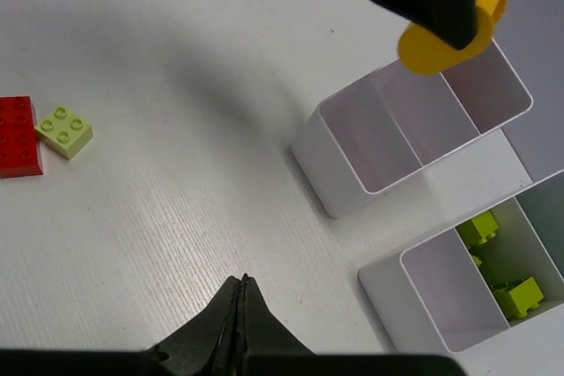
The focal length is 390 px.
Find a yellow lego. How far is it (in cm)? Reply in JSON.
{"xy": [62, 131], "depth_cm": 31.7}
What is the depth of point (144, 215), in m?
0.340
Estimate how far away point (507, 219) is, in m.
0.324
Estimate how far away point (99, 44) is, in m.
0.371
